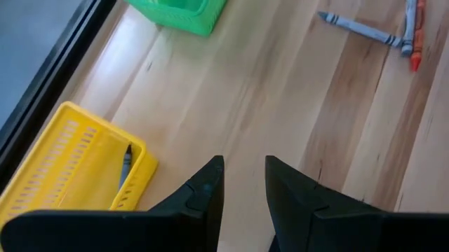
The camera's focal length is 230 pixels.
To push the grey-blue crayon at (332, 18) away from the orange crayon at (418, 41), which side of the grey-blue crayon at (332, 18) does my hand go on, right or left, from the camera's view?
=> right
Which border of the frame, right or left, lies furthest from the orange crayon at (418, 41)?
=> left
